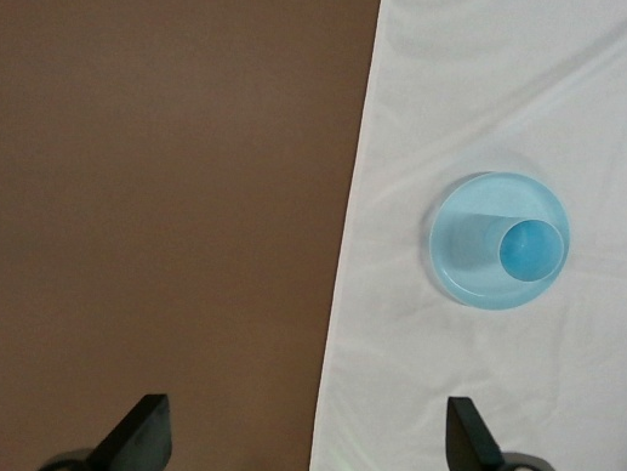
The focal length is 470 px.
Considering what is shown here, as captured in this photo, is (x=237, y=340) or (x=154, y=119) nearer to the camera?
(x=154, y=119)

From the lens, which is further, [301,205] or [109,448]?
[301,205]

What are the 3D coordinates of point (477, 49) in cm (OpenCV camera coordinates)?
(20.4, -23.2, 57.8)

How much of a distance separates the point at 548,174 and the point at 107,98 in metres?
0.580

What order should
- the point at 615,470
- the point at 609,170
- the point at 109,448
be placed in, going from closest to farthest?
the point at 109,448
the point at 609,170
the point at 615,470

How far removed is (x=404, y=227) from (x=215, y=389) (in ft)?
1.168

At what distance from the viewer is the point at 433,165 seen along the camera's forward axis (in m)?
0.607

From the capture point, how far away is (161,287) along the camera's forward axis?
65.8 centimetres

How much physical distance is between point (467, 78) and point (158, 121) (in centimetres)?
39.9

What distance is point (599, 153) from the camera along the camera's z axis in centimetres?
59.2

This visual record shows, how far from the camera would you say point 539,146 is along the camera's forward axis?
595mm

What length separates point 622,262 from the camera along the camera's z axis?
2.016 feet

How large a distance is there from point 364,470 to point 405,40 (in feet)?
1.989

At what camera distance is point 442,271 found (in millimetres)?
623

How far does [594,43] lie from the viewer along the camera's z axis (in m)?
0.568

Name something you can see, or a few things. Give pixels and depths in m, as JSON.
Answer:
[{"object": "cup", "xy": [533, 250], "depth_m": 0.552}, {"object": "plate", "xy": [465, 248], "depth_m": 0.619}]

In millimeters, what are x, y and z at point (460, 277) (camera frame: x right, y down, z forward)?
(199, 57, 626)

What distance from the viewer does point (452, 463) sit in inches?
5.36
